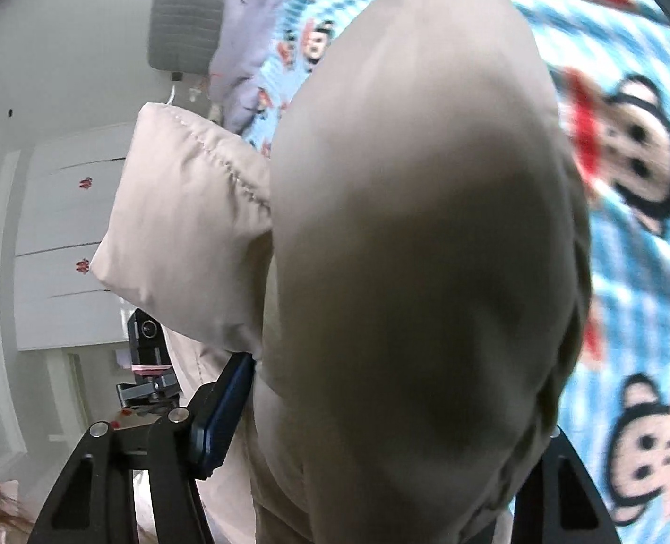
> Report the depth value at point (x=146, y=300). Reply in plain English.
10.3 cm from the camera.
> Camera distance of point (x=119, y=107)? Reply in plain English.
Looks like 149.1 cm.
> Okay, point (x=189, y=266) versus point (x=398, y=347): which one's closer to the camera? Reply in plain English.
point (x=398, y=347)
